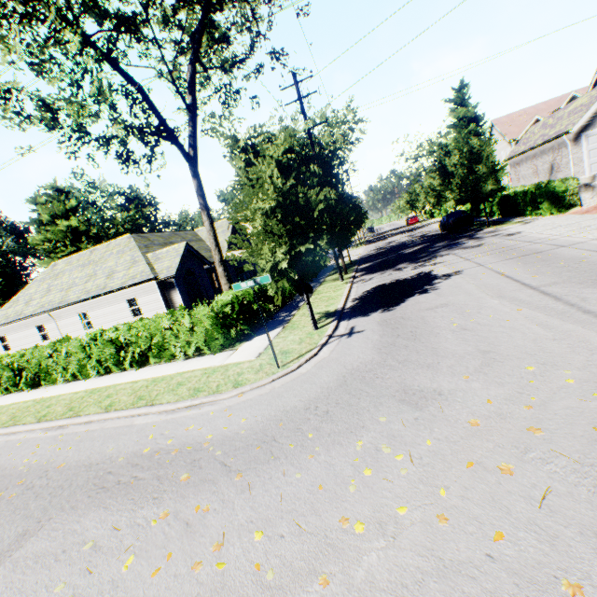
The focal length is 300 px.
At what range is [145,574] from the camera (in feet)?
10.4

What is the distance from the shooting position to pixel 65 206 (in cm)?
5122

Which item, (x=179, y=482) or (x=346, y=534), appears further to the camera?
(x=179, y=482)

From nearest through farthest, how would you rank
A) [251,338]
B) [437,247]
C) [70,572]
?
[70,572]
[251,338]
[437,247]

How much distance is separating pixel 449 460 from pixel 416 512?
2.58 ft

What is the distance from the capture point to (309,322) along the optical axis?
10.6 metres

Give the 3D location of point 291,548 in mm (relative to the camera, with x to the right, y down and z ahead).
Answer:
(-70, 2495, 2984)

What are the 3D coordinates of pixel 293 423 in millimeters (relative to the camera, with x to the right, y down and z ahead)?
(-87, 2118, 5039)

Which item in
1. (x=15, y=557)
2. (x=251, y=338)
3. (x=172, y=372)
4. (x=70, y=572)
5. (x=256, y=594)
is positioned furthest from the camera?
(x=251, y=338)

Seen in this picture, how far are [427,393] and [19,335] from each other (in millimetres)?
33828

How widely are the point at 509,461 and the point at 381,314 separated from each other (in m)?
6.36

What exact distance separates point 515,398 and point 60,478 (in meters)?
7.82

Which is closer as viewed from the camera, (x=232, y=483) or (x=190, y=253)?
(x=232, y=483)

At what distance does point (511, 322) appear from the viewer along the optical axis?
6340 millimetres

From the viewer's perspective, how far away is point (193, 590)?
2863 millimetres

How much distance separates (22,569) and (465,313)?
29.7 feet

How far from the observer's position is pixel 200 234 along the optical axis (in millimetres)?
34906

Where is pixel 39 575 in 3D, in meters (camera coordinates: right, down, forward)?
(-3.09, 3.30, 3.56)

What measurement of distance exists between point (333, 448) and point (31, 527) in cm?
467

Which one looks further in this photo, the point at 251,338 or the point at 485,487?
the point at 251,338

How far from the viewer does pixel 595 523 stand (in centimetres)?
245

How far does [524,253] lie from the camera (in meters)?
11.6

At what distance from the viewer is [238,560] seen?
3021 millimetres
